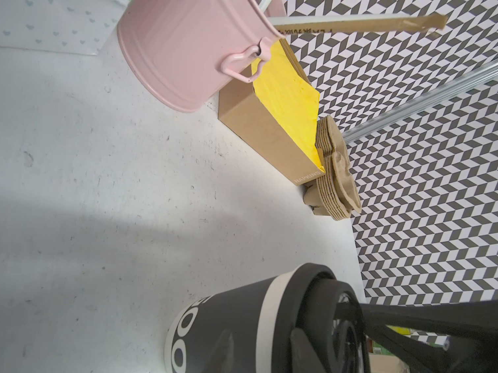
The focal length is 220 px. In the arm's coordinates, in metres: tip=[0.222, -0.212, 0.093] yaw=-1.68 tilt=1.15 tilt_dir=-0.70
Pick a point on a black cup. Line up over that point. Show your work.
Black cup: pixel (241, 304)
Where the gripper would land: (142, 333)
Gap right in the image ≈ 0.014 m
Gap up in the image ≈ 0.016 m
Image right, in the arm's axes = (cos(yaw), sin(yaw)) = (cos(-1.68), sin(-1.68)) = (-0.109, -0.994)
Image up, in the arm's axes = (-sin(yaw), cos(yaw)) = (0.994, -0.109)
Move = gap right × image right + gap up × image up = 0.014 × (-0.109, -0.994) + 0.016 × (0.994, -0.109) = (0.014, -0.016) m
Target = tip + move = (0.222, -0.212) + (0.014, -0.016) = (0.236, -0.228) m
Length of the move = √(0.014² + (-0.016)²) = 0.021 m
Already lined up (within 0.02 m)? 0.021 ≥ 0.02, so no
